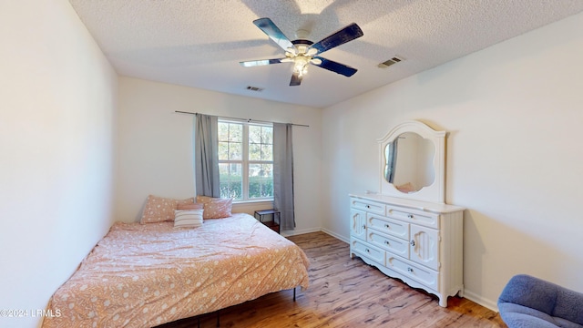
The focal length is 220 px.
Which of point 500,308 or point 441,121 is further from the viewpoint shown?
point 441,121

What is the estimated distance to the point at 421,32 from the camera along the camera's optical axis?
198 centimetres

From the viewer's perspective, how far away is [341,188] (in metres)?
4.17

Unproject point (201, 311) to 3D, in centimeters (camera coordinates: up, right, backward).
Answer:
(-118, -72, -180)

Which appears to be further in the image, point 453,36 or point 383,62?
point 383,62

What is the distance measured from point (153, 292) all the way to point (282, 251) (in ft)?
3.57

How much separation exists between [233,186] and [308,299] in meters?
2.25

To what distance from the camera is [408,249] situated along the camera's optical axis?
8.21 feet

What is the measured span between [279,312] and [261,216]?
1933 mm

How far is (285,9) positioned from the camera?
1.70 m

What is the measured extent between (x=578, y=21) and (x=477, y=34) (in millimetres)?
624

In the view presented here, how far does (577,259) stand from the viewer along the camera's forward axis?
1.74 m

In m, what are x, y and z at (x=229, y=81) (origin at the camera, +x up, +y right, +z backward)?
(1.18, -0.89, -3.20)

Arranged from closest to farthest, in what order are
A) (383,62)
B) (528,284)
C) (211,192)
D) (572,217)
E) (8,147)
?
1. (8,147)
2. (528,284)
3. (572,217)
4. (383,62)
5. (211,192)

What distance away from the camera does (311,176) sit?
4.57m

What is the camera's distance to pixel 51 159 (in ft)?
4.80

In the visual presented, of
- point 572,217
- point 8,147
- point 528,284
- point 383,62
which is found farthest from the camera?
point 383,62

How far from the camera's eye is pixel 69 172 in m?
1.73

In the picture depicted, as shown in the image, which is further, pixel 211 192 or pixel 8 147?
pixel 211 192

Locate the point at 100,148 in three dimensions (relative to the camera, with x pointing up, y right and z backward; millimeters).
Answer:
(173, -2076, -2432)

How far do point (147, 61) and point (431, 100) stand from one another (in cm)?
344

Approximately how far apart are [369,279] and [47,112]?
330 cm

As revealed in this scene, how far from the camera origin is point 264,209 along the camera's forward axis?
411cm
